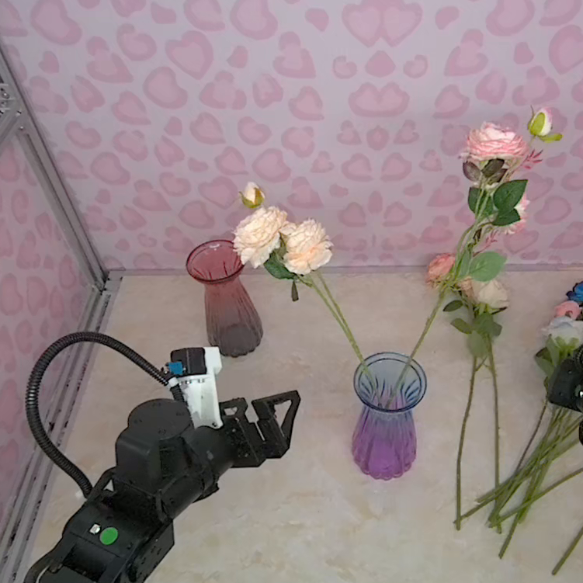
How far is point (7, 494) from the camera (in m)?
0.967
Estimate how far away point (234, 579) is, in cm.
84.3
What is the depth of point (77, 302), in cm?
120.2
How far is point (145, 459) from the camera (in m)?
0.505
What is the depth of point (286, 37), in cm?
90.7
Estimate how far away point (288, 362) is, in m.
1.086
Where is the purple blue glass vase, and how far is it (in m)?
(392, 385), 0.827 m
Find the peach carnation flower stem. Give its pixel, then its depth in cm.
(293, 251), 70.8 cm
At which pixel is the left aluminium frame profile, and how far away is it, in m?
(12, 120), 0.907 m
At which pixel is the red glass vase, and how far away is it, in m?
(233, 321), 1.035 m
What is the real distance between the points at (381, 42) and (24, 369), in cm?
80.2
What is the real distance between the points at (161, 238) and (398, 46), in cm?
60.8
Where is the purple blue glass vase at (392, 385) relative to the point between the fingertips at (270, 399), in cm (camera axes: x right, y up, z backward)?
16.1, 0.7, -9.8
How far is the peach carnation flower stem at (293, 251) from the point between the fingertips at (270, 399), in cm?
18.6
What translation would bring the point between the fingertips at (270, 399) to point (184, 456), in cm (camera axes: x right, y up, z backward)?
-5.8, -2.9, 18.1
